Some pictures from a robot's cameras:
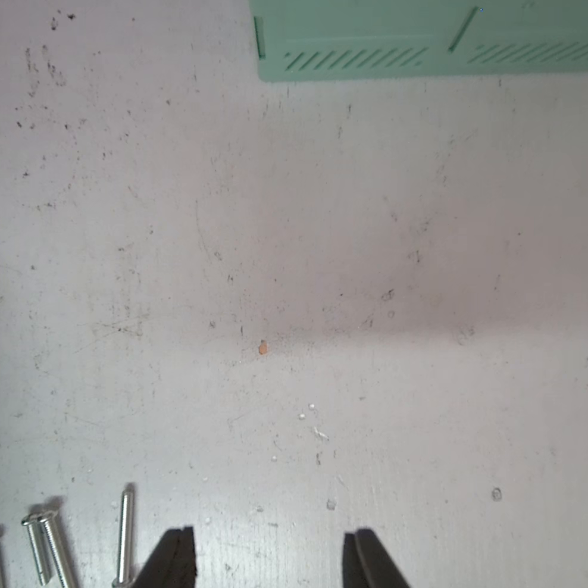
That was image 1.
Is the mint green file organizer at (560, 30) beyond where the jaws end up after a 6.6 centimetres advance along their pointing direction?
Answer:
yes
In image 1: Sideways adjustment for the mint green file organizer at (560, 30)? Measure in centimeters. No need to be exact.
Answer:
11 centimetres to the right, approximately.
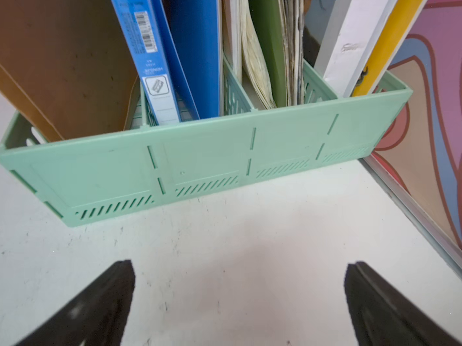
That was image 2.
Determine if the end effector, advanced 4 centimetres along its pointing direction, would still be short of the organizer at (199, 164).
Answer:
yes
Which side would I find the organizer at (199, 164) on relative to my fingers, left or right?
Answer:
Left, as far as I can tell.
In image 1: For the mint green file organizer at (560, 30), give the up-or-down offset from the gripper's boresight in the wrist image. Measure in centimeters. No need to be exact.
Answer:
Roughly 11 centimetres up.
